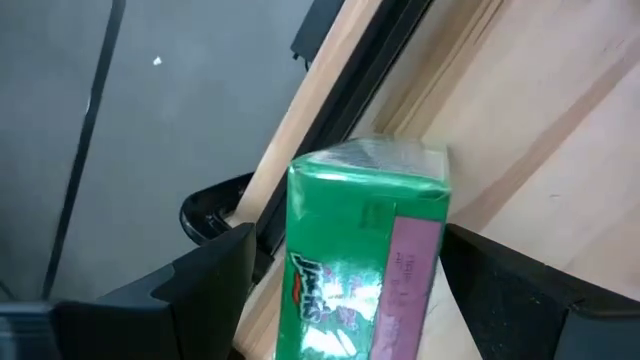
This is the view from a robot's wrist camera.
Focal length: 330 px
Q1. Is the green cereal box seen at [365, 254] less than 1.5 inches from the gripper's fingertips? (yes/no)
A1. yes

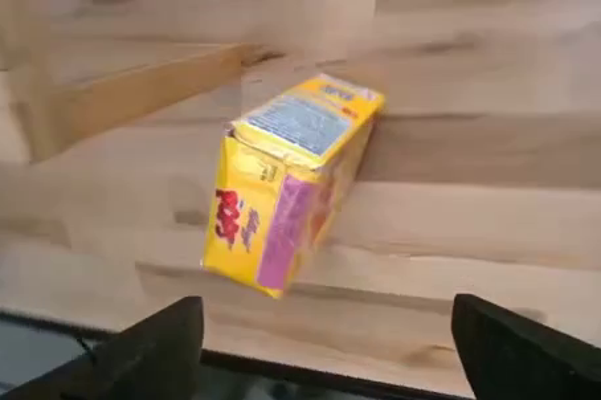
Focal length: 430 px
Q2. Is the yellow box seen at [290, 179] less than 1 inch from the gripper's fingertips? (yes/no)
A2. no

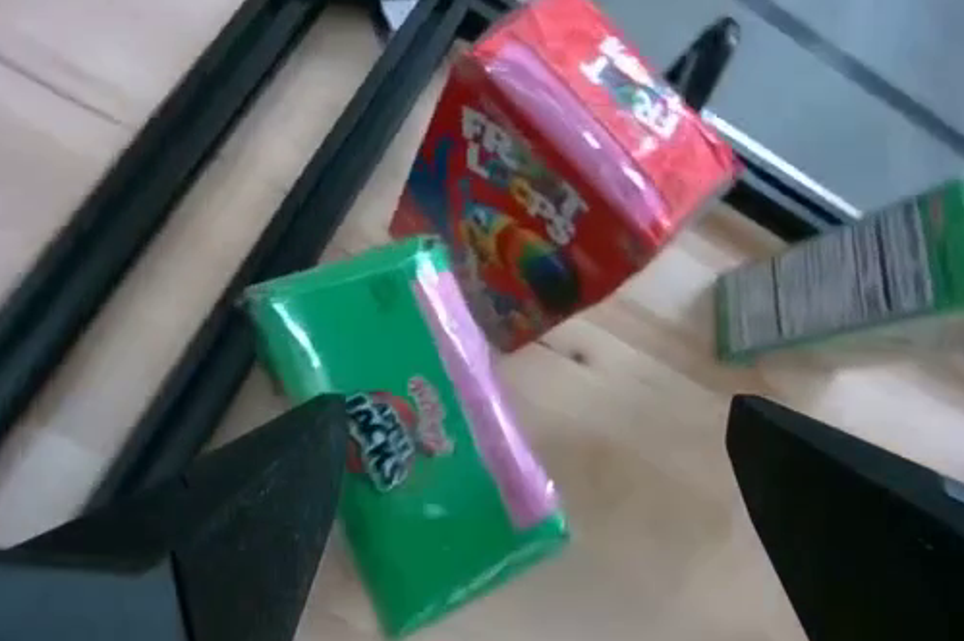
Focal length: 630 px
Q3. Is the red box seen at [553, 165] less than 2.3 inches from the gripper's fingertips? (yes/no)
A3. no

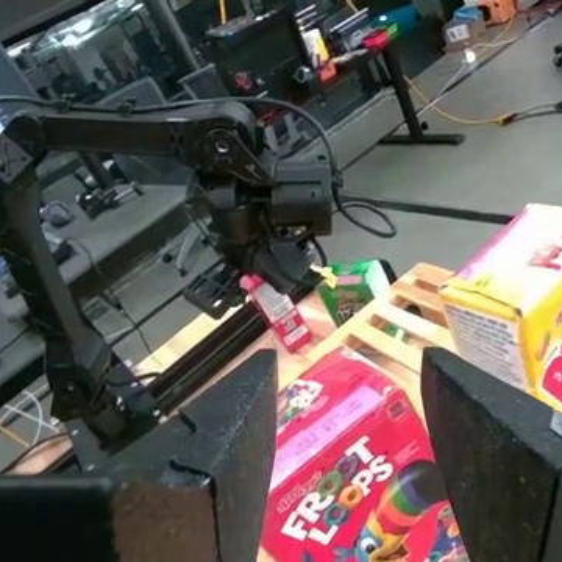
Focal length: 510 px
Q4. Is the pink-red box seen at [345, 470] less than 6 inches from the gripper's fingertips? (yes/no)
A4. yes

